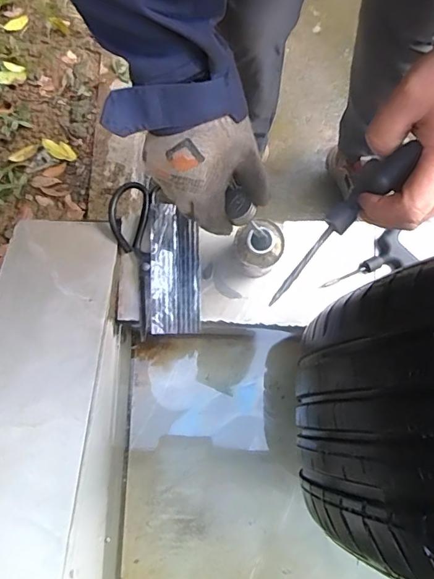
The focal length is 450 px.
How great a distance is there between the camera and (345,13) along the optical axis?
1.121 meters

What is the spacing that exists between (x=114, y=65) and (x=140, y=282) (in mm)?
617

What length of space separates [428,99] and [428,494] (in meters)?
0.246

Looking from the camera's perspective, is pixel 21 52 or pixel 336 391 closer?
pixel 336 391

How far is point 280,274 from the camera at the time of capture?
2.109ft

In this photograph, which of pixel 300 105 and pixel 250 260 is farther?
pixel 300 105

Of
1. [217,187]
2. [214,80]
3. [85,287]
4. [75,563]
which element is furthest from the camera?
[85,287]

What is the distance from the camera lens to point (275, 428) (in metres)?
0.719

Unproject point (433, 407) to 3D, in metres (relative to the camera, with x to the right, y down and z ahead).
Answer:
(0.132, 0.072, 0.276)

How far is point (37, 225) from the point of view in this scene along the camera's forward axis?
0.656 metres

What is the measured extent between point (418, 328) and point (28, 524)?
1.403 feet

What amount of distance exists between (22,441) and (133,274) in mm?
255

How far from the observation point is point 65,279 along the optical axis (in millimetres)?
615

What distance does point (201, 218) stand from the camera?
0.434 m

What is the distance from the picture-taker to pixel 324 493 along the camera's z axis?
0.364 metres

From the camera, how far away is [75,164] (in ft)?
3.127

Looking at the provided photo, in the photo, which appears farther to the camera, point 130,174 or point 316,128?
point 316,128

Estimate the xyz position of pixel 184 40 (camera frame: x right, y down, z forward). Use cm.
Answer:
(-2.5, -18.8, 34.2)

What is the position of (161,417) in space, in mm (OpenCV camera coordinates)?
(-89, 203, 716)

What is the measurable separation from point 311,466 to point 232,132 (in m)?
0.302

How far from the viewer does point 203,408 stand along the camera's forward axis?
0.646 m

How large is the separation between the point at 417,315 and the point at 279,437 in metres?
0.464

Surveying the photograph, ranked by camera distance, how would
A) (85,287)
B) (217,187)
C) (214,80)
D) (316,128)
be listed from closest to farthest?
(214,80), (217,187), (85,287), (316,128)
